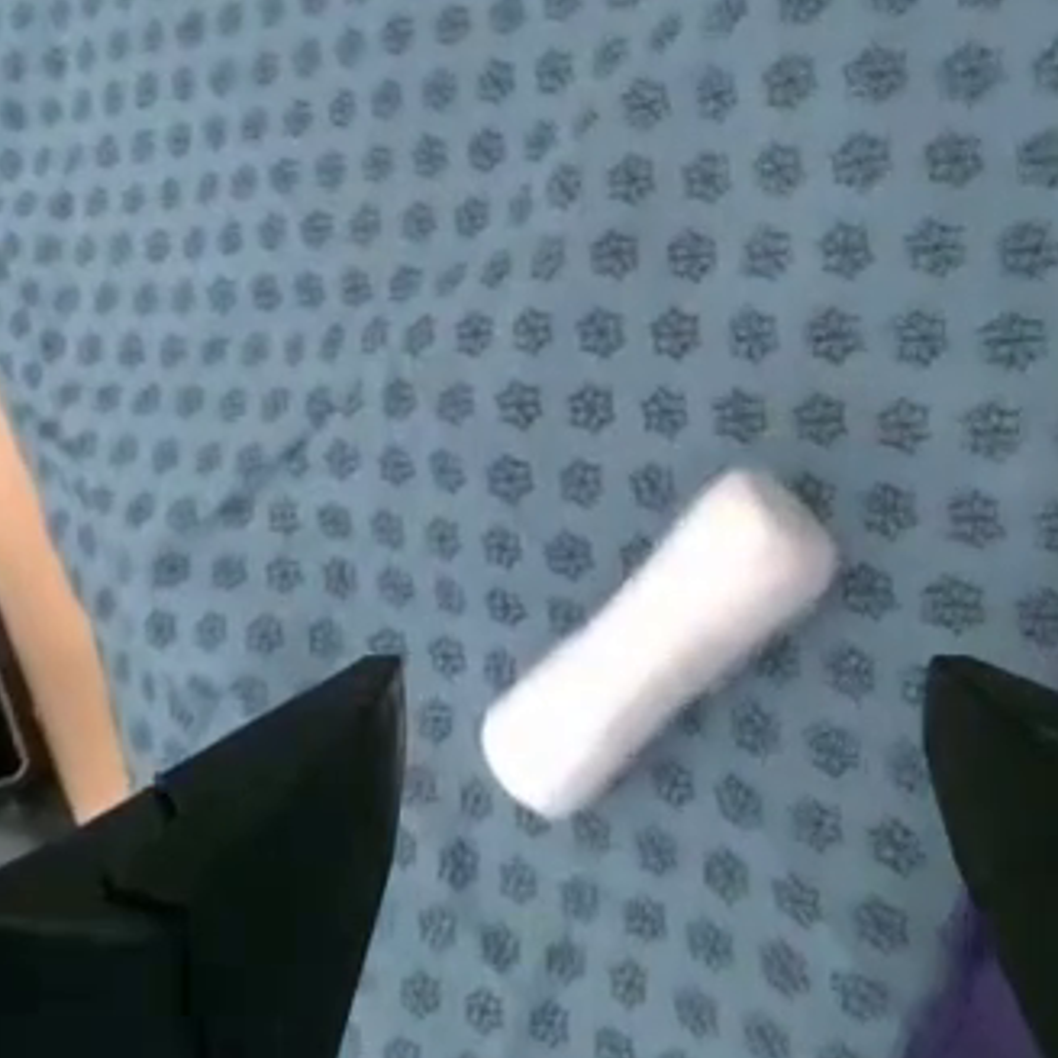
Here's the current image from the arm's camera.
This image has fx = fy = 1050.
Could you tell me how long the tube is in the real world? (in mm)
76 mm.
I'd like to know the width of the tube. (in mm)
24 mm.
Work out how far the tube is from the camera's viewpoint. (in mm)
184 mm.
